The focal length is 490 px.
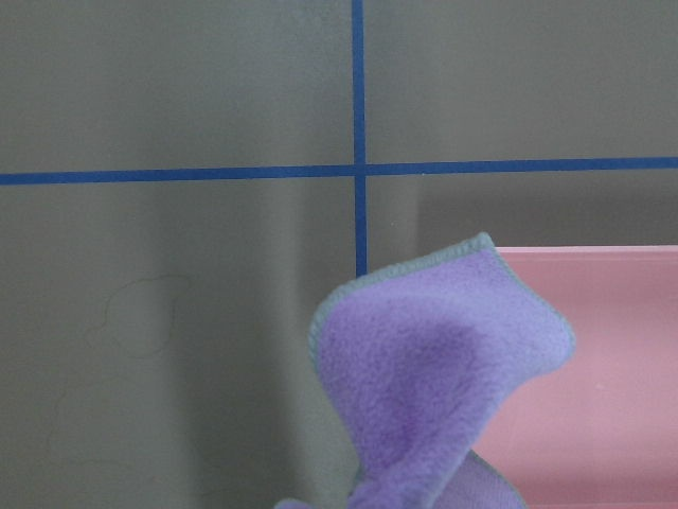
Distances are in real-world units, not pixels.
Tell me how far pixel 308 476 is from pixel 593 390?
0.266m

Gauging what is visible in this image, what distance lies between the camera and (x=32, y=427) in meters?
0.439

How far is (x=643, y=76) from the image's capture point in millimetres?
440

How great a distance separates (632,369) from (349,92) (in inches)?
13.95

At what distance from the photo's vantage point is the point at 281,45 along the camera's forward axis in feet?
1.441

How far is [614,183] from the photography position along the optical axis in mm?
440

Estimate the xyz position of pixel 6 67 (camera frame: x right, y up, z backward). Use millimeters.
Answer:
(-300, 167, -438)

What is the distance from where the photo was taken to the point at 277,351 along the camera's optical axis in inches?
17.34

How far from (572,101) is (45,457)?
0.573 metres

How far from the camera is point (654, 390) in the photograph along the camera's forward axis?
43.6cm

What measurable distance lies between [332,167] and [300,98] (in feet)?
0.223

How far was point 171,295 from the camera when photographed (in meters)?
0.440

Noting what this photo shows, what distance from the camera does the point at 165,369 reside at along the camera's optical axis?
44.0 cm

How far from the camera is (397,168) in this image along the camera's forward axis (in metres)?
0.440

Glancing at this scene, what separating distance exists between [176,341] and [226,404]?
7.2cm

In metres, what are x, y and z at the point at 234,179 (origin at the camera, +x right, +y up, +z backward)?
(-0.095, 0.066, -0.439)

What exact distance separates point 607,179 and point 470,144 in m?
0.127

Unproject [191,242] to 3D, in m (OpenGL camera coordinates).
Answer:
(-0.134, 0.010, -0.440)
